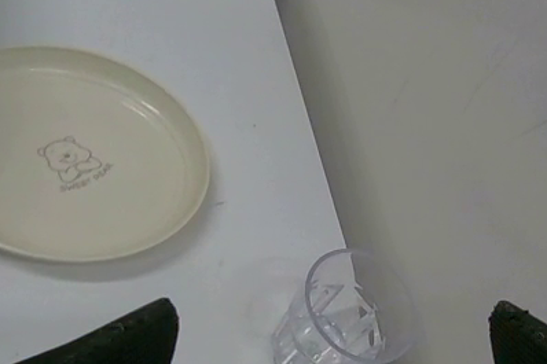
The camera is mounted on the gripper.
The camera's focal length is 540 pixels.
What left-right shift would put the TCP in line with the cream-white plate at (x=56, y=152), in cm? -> left by 22.1cm
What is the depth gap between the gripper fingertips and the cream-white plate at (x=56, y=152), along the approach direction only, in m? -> 0.229m
